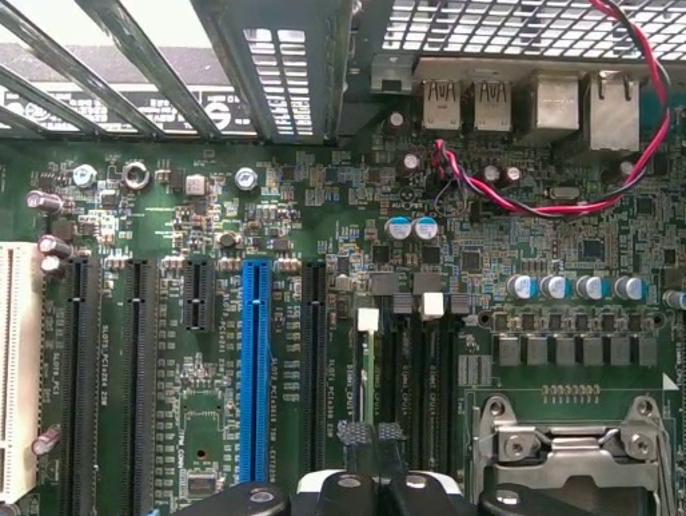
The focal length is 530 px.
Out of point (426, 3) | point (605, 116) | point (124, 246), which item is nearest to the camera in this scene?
point (426, 3)

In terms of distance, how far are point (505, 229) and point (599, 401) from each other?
7.4 centimetres

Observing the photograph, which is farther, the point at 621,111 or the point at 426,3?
the point at 621,111

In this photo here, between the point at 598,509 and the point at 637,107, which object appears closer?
the point at 637,107

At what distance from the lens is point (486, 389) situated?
0.640 ft

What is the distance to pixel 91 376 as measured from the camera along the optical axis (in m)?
0.18

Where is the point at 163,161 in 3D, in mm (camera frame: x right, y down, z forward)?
(-66, -36, 192)

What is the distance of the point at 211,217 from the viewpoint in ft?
0.63

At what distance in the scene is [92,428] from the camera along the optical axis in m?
0.18

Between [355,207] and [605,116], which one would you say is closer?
[605,116]

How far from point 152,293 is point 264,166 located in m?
0.06

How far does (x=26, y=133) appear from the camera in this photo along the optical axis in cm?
18.4

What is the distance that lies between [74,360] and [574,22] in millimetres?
188

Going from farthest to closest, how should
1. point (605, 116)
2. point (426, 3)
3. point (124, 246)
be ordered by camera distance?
1. point (124, 246)
2. point (605, 116)
3. point (426, 3)

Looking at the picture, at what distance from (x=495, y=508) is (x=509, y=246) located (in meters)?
0.12

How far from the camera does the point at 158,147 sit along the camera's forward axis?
192 millimetres

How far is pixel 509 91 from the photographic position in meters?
0.18

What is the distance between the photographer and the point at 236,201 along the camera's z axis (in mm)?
193

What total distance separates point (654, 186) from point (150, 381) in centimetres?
20.0

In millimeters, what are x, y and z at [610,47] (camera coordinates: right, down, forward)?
(80, -63, 153)

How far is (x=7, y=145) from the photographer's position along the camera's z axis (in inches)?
7.47

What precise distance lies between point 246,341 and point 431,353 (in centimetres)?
6.6

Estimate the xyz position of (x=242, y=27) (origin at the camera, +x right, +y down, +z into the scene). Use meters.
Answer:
(-0.019, -0.043, 0.097)
